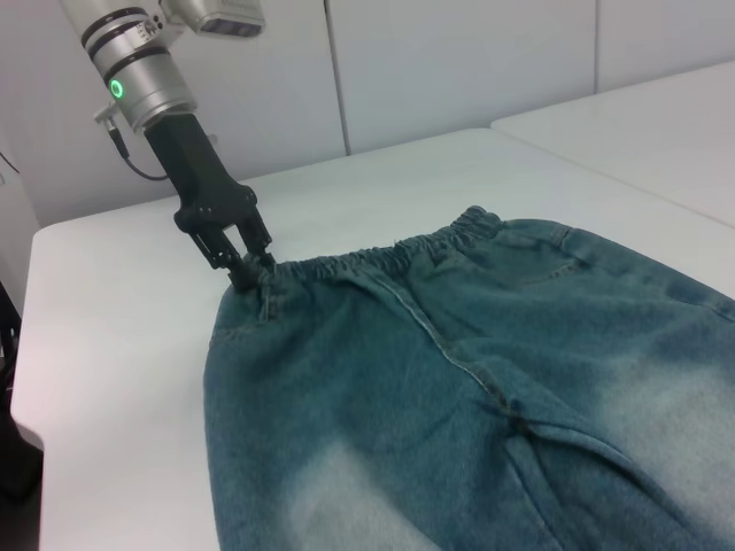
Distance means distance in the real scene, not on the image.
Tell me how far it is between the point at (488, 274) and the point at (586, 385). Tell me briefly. Approximately 0.160 metres.
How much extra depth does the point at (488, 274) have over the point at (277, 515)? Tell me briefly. 0.204 metres, approximately.
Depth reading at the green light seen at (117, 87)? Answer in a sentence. The camera is 0.537 metres from the green light seen at (117, 87).
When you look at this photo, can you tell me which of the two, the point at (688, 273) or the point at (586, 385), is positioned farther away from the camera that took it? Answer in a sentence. The point at (688, 273) is more distant.
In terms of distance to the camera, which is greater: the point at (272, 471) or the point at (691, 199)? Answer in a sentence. My answer is the point at (691, 199).
